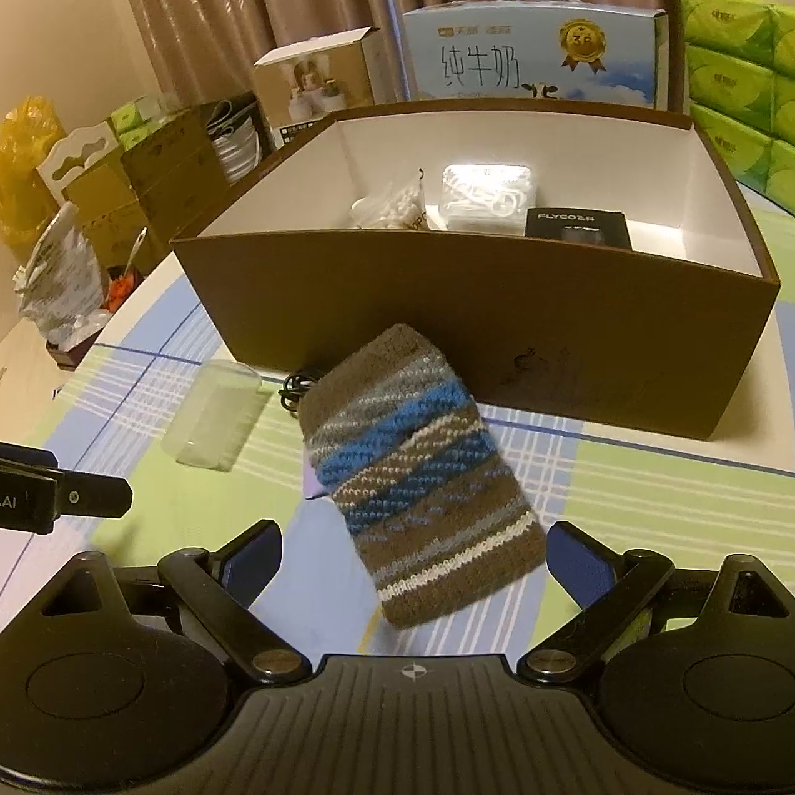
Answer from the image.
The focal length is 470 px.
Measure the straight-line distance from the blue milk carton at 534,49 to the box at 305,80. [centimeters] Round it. Close to 25 cm.
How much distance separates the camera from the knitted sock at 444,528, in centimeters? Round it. 22 cm, roughly.
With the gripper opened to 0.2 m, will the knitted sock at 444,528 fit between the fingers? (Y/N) Y.
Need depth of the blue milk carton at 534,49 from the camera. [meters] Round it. It's about 0.35 m away.
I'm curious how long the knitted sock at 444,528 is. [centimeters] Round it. It measures roughly 14 cm.
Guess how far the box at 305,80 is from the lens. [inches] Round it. I'd say 16 in.
